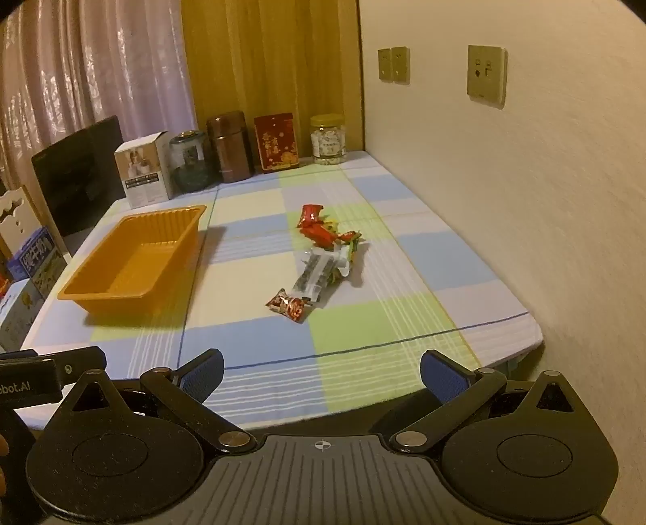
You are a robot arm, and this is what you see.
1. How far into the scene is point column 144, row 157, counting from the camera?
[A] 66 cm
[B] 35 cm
A
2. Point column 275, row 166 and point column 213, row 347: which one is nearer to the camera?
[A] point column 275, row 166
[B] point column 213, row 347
B
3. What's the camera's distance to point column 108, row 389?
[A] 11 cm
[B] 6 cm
B
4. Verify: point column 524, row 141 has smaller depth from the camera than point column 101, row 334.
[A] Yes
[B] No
A
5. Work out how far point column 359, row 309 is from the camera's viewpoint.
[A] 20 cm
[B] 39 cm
B
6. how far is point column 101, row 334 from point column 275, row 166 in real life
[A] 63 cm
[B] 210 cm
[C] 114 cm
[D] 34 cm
A
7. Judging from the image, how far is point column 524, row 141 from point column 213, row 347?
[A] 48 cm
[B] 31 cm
A
